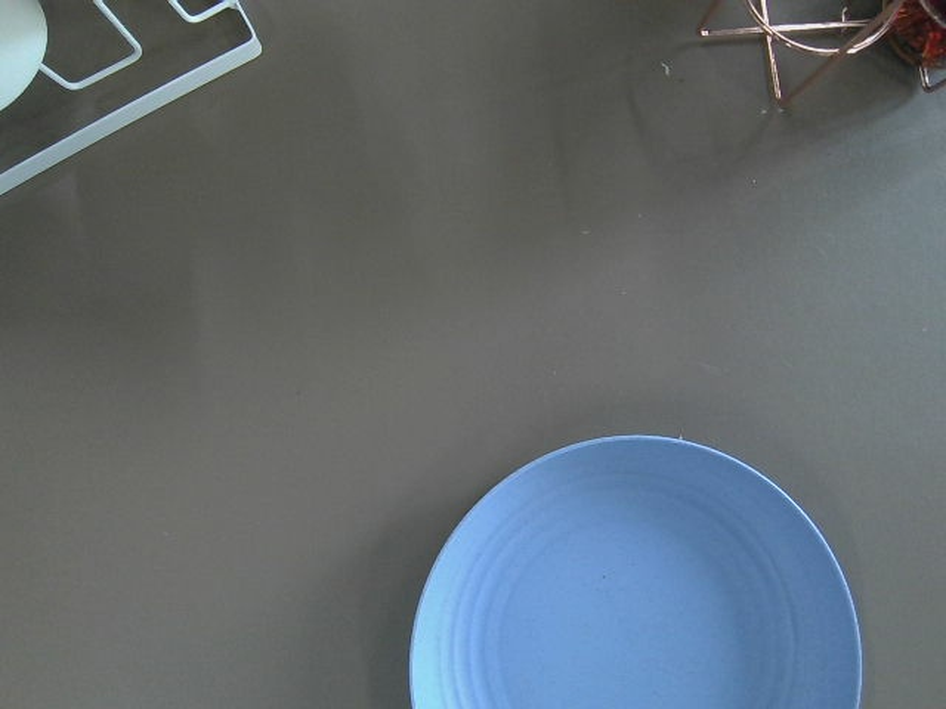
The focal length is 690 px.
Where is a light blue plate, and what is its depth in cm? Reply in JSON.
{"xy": [637, 584], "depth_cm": 36.3}
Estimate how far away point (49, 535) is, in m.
0.35
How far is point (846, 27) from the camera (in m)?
0.40
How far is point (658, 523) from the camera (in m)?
0.36
